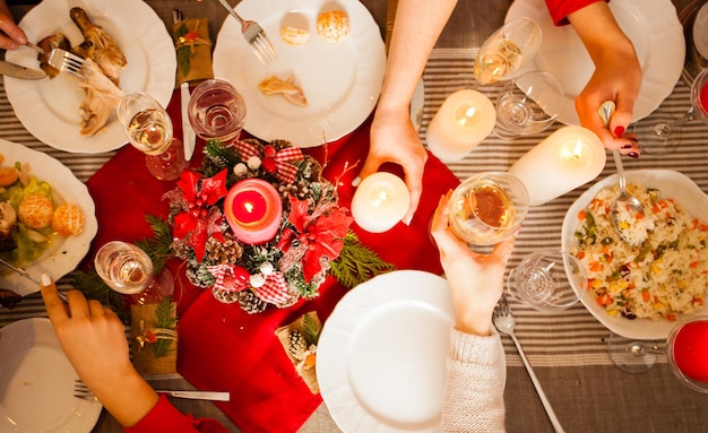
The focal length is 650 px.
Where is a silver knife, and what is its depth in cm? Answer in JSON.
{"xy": [186, 123], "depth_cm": 84.4}
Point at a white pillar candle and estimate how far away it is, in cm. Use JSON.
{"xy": [560, 164], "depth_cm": 80.6}
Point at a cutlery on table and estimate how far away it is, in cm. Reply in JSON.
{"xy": [188, 395], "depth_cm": 80.6}
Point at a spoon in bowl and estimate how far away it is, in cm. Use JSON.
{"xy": [624, 196], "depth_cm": 85.0}
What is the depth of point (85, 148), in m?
0.838
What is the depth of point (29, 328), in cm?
81.1
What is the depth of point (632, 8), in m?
0.907
